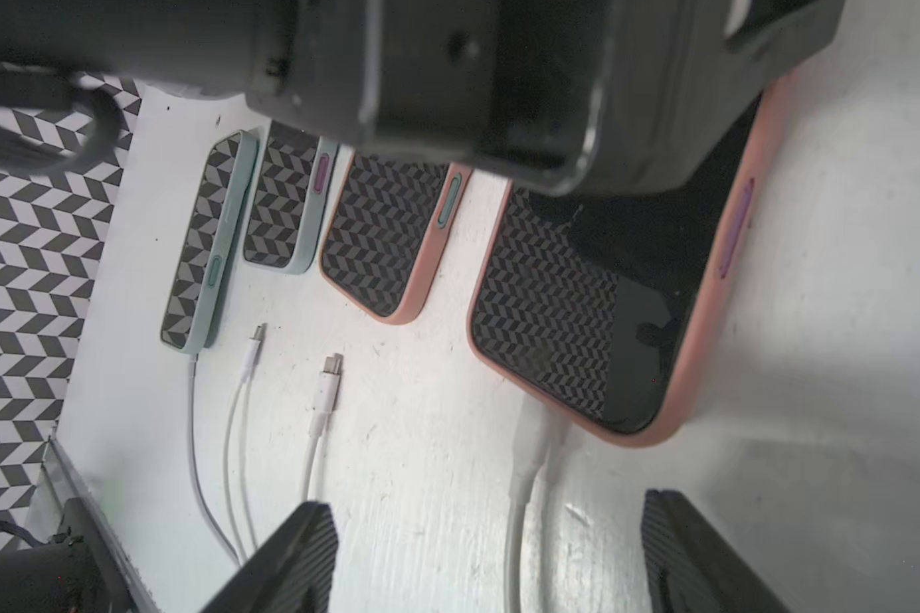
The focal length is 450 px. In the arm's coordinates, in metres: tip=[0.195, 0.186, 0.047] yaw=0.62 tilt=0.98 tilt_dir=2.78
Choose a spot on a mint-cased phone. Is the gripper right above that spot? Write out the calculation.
Mint-cased phone: at (296, 167)
Where the gripper would land: (553, 484)
Error right in the picture ≈ -0.137 m
Error up in the picture ≈ 0.133 m
Picture right, in the arm's axes = (cos(yaw), sin(yaw)) = (cos(0.62), sin(0.62)) = (0.814, 0.581)
Picture up, in the arm's axes = (-sin(yaw), cos(yaw)) = (-0.581, 0.814)
Move = error right · picture right + error up · picture up = -0.137 · (0.814, 0.581) + 0.133 · (-0.581, 0.814) = (-0.189, 0.029) m
Target = tip + move = (0.195, 0.186) + (-0.189, 0.029) = (0.006, 0.215) m
Length of the move = √((-0.189)² + 0.029²) = 0.191 m
Lined up (within 0.02 m)? 0.191 ≥ 0.02, so no
